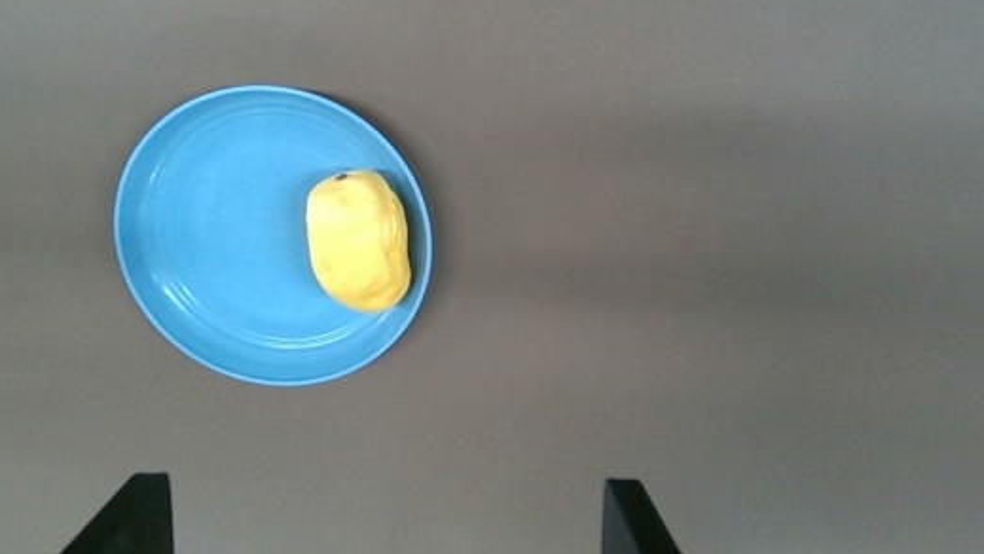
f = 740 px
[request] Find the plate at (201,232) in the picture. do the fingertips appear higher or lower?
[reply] lower
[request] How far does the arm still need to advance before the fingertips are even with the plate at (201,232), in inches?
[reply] 12.3 inches
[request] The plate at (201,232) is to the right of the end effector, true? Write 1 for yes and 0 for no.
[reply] 0
